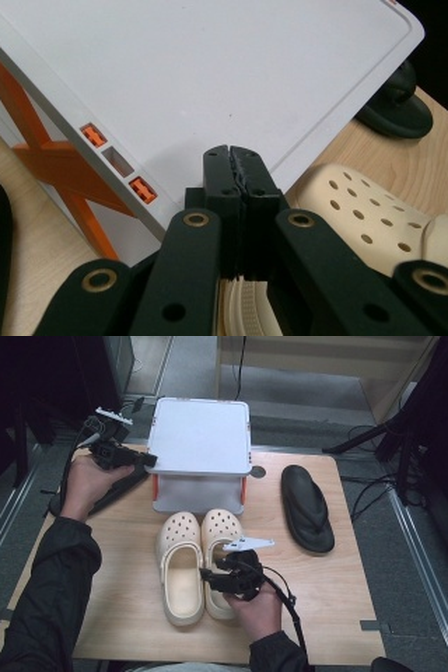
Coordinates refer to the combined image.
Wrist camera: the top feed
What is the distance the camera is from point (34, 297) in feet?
0.697

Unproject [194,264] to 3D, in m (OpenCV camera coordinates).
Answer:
(-0.006, 0.019, 0.058)

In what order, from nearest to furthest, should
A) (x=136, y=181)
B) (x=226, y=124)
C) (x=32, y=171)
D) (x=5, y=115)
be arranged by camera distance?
(x=136, y=181) < (x=226, y=124) < (x=32, y=171) < (x=5, y=115)

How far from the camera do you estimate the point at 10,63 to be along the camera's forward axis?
4.26 inches

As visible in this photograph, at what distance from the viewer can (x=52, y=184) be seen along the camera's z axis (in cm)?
19.2

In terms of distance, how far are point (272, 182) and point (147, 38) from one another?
9.5 cm

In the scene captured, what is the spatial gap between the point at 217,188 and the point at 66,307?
4.4 cm

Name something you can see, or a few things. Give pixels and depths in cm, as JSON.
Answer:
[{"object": "box lid", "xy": [203, 77], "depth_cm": 13.8}]

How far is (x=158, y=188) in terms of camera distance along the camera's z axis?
10.3 centimetres

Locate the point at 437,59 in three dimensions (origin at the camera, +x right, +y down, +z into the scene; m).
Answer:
(0.373, -0.191, 0.564)

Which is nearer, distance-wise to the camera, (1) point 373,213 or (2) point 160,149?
(2) point 160,149

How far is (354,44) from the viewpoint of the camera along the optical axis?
191mm

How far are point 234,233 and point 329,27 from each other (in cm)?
16.4

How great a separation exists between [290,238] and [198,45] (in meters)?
0.111

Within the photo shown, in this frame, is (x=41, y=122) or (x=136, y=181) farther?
(x=41, y=122)

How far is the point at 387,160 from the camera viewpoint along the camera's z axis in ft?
1.357

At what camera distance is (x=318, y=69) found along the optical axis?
0.552ft

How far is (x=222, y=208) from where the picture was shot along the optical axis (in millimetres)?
78
